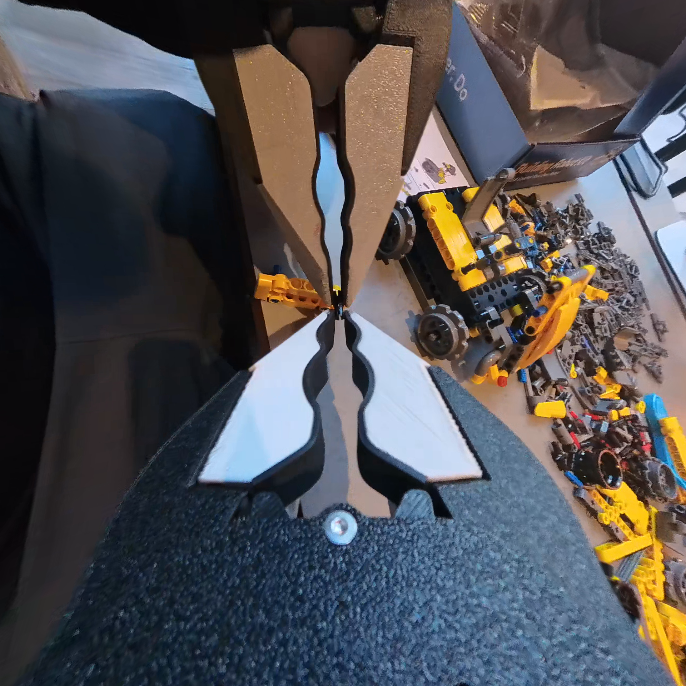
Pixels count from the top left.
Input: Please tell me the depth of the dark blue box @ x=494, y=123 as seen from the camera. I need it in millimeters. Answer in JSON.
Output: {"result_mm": 261}
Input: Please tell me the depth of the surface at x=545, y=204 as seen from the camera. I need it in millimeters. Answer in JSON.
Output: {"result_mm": 339}
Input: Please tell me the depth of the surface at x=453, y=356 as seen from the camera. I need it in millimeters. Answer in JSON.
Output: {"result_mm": 194}
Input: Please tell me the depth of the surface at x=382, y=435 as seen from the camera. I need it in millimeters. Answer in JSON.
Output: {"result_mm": 74}
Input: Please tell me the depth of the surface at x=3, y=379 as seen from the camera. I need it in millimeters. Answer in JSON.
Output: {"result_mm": 151}
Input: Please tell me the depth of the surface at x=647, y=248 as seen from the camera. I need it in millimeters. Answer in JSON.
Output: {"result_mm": 421}
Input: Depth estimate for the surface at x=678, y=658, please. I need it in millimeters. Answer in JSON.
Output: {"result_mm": 222}
